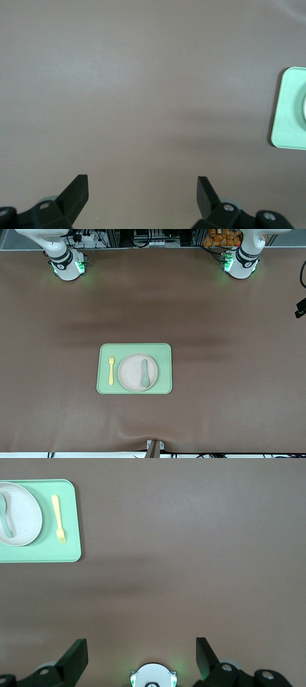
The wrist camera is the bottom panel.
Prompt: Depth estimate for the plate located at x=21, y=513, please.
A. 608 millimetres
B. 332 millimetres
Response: A

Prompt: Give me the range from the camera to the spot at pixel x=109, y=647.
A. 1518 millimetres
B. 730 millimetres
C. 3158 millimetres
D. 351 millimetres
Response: B

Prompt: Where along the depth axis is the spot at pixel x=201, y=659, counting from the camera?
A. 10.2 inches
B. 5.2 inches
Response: B

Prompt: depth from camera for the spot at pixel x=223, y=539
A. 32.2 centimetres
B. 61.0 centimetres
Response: B

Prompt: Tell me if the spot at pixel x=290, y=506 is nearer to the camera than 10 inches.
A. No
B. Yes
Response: A

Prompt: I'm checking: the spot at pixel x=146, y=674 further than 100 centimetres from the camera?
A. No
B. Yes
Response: A

